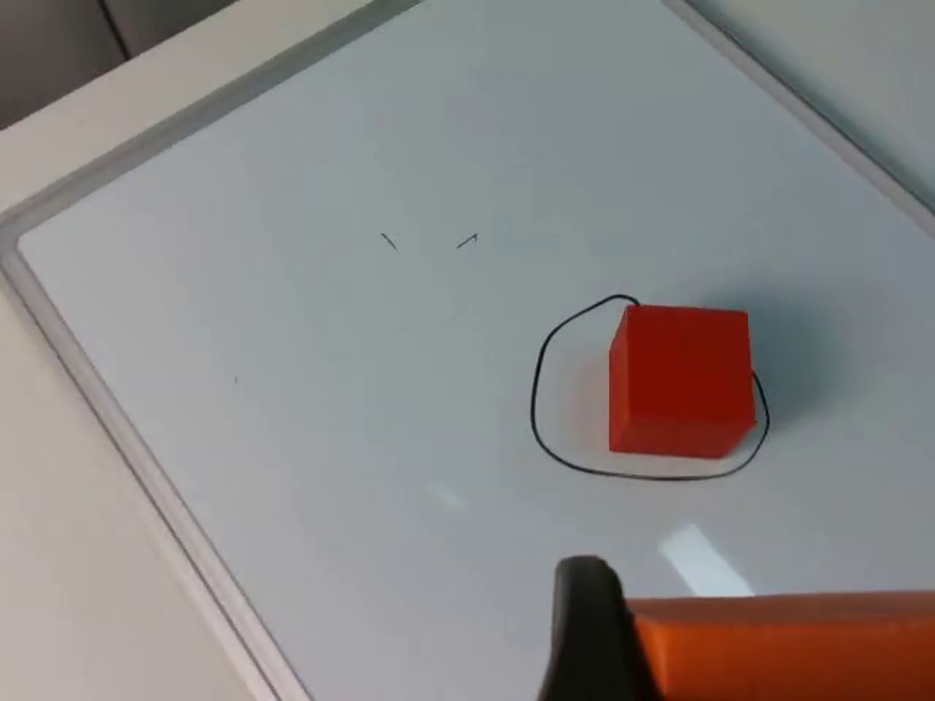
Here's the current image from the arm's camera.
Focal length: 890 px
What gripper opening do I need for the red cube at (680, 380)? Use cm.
My estimate is 6.4 cm.

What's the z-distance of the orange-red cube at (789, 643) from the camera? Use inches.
The camera is 3.5 in from the orange-red cube at (789, 643).

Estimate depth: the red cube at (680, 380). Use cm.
Around 35.6 cm.

